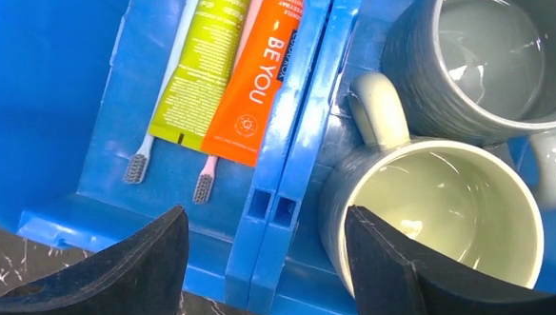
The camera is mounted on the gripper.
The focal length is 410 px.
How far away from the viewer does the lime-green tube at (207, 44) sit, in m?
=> Depth: 0.256 m.
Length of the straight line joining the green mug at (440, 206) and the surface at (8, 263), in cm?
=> approx 29.6 cm
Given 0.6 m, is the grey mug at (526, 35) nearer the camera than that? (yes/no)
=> Yes.
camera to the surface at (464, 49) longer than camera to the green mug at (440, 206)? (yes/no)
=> Yes.
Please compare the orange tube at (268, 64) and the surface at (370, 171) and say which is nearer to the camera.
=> It looks like the surface at (370, 171) is nearer.
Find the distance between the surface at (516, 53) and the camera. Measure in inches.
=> Depth: 10.0 in.
